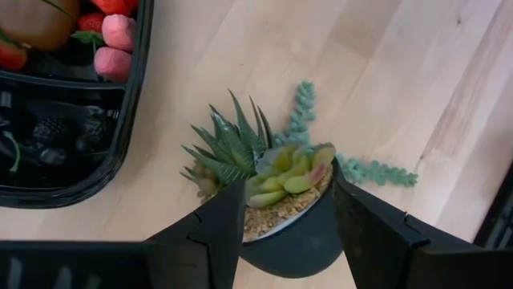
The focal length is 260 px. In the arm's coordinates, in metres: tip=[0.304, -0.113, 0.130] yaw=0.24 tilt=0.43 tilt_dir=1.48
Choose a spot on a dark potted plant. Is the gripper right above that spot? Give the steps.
Dark potted plant: pixel (280, 189)
Going straight down, the gripper lands at: (264, 183)
Offset right in the image ≈ 0.009 m
Offset up in the image ≈ -0.003 m
Image right, in the arm's axes = (cos(yaw), sin(yaw)) = (cos(0.24), sin(0.24)) = (0.971, 0.238)
Image up, in the arm's axes = (-sin(yaw), cos(yaw)) = (-0.238, 0.971)
Move = offset right · image right + offset up · image up = 0.009 · (0.971, 0.238) + (-0.003) · (-0.238, 0.971) = (0.009, -0.001) m
Goal = tip + move = (0.304, -0.113) + (0.009, -0.001) = (0.313, -0.114) m
Length of the move = √(0.009² + (-0.001)²) = 0.009 m
Lined up (within 0.02 m)? 0.009 < 0.02, so yes
